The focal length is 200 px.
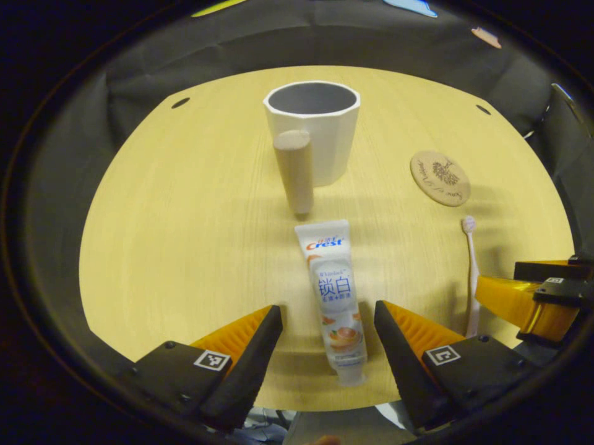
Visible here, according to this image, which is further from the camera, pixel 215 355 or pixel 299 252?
pixel 299 252

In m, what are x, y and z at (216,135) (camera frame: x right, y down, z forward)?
(-0.132, -0.154, 0.265)

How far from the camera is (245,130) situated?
0.26 meters

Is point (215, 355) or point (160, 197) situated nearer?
point (215, 355)

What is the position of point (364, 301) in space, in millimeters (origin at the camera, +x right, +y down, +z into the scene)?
(57, 80, 153)

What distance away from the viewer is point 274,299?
0.16 metres

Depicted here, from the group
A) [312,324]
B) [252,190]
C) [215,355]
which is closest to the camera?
[215,355]

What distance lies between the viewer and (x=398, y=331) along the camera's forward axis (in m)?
0.09

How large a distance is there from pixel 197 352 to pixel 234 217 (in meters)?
0.15

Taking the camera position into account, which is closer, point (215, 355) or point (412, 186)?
point (215, 355)

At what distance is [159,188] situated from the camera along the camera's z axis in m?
0.23

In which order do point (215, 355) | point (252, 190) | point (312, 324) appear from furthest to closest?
point (252, 190)
point (312, 324)
point (215, 355)

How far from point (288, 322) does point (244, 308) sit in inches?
1.69

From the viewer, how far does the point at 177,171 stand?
242 mm

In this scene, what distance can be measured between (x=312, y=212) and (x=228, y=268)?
10.4cm

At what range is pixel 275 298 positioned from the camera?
0.16m

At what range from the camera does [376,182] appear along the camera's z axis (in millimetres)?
201

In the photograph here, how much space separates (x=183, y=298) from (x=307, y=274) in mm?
138

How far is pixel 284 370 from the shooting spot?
134 millimetres

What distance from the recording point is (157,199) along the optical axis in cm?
22.4

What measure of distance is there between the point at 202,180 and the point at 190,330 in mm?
202

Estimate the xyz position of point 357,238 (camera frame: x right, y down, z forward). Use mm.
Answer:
(57, 18, 179)

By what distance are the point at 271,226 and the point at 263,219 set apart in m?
0.01
